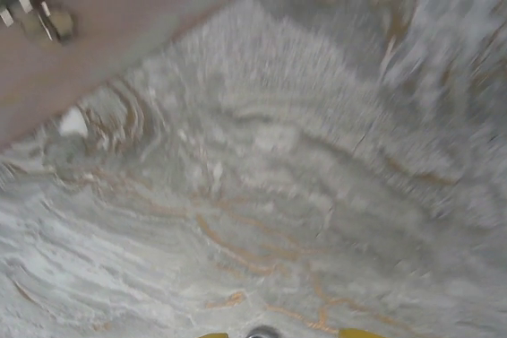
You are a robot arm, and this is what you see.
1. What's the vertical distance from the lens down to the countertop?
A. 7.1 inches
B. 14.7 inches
A
